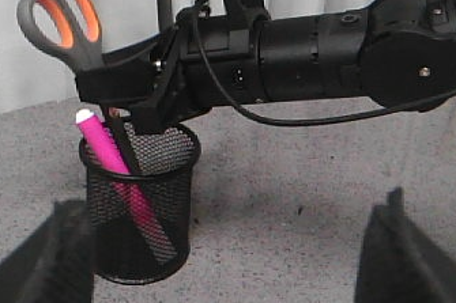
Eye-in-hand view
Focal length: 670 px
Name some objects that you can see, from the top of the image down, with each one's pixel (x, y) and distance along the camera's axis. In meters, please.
1. pink marker: [105, 150]; 0.475 m
2. black mesh pen holder: [140, 218]; 0.482 m

